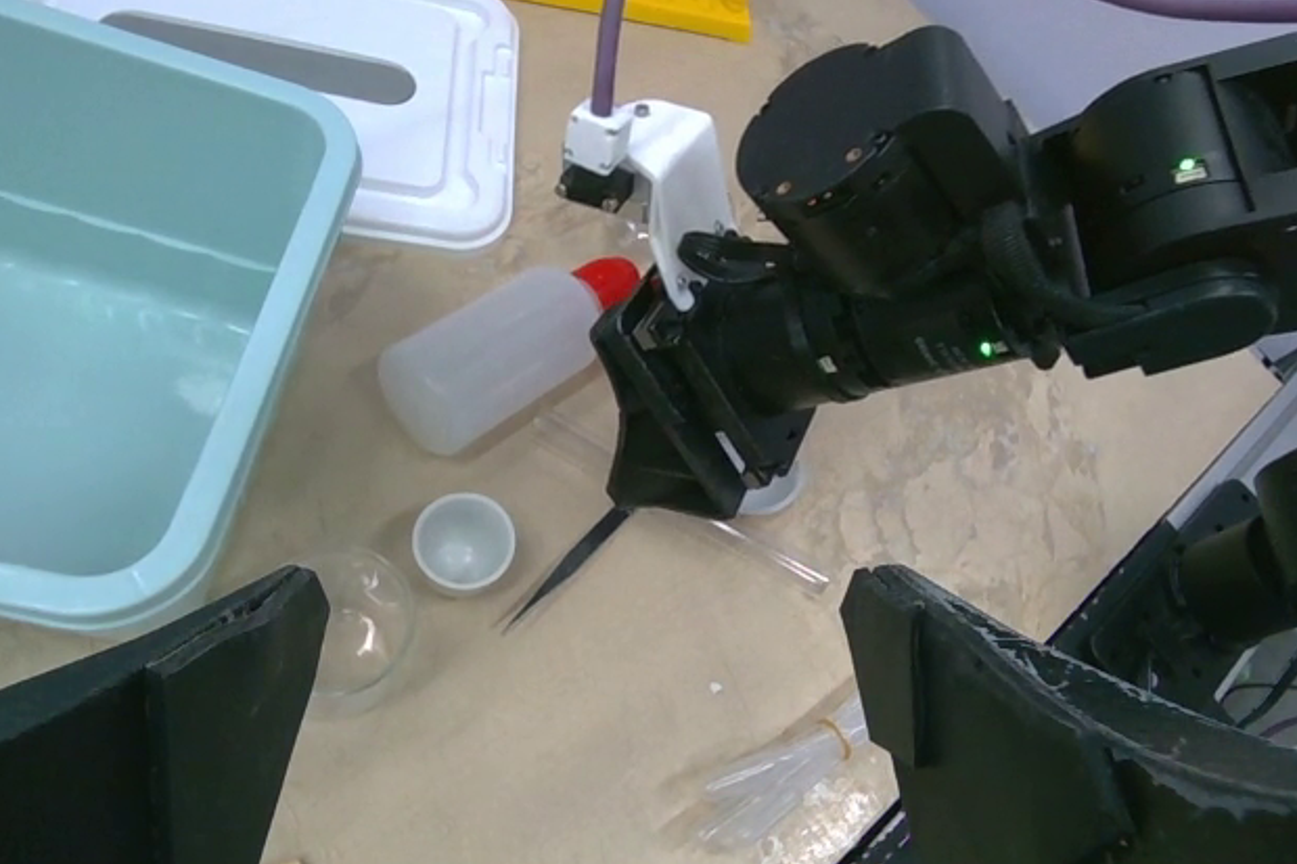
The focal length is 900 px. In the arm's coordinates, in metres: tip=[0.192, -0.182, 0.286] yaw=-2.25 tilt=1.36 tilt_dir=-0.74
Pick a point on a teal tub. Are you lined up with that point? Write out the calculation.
Teal tub: at (49, 195)
Going straight down, the gripper lands at: (448, 806)
Error right in the picture ≈ -0.205 m
Error up in the picture ≈ 0.237 m
Picture right, in the arm's axes = (cos(yaw), sin(yaw)) = (cos(-2.25), sin(-2.25)) = (-0.628, -0.778)
Picture up, in the arm's axes = (-sin(yaw), cos(yaw)) = (0.778, -0.628)
Move = error right · picture right + error up · picture up = -0.205 · (-0.628, -0.778) + 0.237 · (0.778, -0.628) = (0.313, 0.011) m
New position = tip + move = (0.192, -0.182) + (0.313, 0.011) = (0.505, -0.171) m
Distance to move = √(0.313² + 0.011²) = 0.313 m
Lined up (within 0.02 m)? 0.313 ≥ 0.02, so no
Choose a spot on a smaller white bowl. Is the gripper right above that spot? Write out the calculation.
Smaller white bowl: at (463, 536)
Going straight down, the gripper lands at: (448, 806)
Error right in the picture ≈ -0.007 m
Error up in the picture ≈ 0.110 m
Picture right, in the arm's axes = (cos(yaw), sin(yaw)) = (cos(-2.25), sin(-2.25)) = (-0.628, -0.778)
Picture up, in the arm's axes = (-sin(yaw), cos(yaw)) = (0.778, -0.628)
Move = error right · picture right + error up · picture up = -0.007 · (-0.628, -0.778) + 0.110 · (0.778, -0.628) = (0.090, -0.064) m
New position = tip + move = (0.192, -0.182) + (0.090, -0.064) = (0.282, -0.246) m
Distance to move = √(0.090² + (-0.064)²) = 0.110 m
Lined up (within 0.02 m)? 0.110 ≥ 0.02, so no
